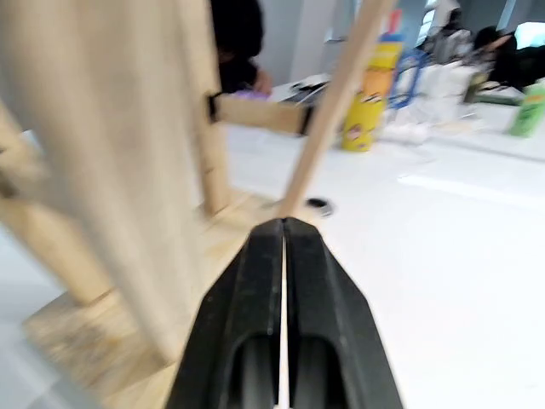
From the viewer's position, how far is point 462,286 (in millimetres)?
243

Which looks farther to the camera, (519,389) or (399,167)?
(399,167)

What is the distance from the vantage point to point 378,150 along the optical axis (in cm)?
57.2

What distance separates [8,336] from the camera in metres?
0.192

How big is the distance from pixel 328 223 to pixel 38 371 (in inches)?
11.50

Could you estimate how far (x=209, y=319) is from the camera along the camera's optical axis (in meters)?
0.061

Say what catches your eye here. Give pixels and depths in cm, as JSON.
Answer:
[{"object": "seat board", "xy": [111, 340], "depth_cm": 18.1}]

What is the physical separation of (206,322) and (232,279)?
1.2cm

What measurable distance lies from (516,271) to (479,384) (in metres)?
0.156

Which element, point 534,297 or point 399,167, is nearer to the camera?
point 534,297

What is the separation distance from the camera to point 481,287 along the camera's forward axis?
0.242 m

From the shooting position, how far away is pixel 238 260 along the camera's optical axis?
0.072 meters

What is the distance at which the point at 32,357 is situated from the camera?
180mm

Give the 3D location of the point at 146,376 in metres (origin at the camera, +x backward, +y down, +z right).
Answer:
(-0.162, 0.099, -0.081)

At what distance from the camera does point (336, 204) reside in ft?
1.215

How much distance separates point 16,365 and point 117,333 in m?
0.071

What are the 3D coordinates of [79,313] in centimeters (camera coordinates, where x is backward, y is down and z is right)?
(-19.8, 7.4, -15.1)

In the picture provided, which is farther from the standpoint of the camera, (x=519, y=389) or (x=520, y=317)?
(x=520, y=317)
